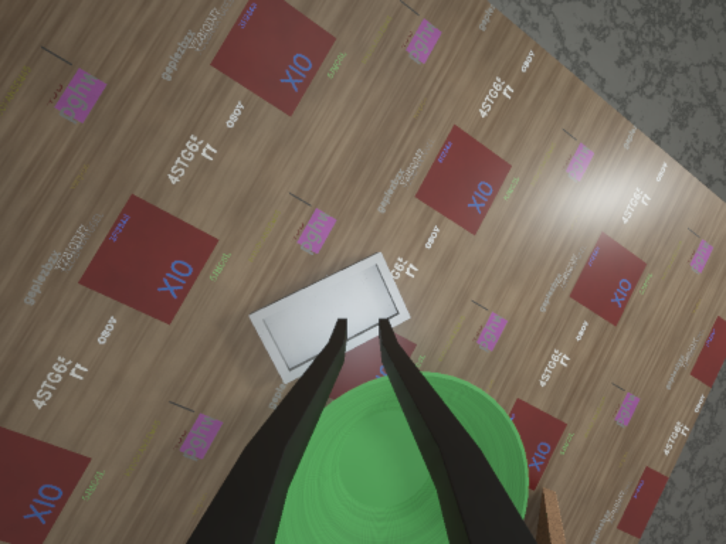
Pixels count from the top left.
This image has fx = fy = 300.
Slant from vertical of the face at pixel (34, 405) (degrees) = 90 degrees
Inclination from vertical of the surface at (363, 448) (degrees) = 90 degrees
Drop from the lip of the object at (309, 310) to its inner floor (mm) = 8 millimeters
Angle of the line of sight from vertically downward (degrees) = 12 degrees
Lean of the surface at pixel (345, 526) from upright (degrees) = 47 degrees
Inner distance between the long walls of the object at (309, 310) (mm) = 51 millimeters
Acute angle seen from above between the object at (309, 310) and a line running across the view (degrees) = 25 degrees
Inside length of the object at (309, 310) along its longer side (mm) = 109 millimeters
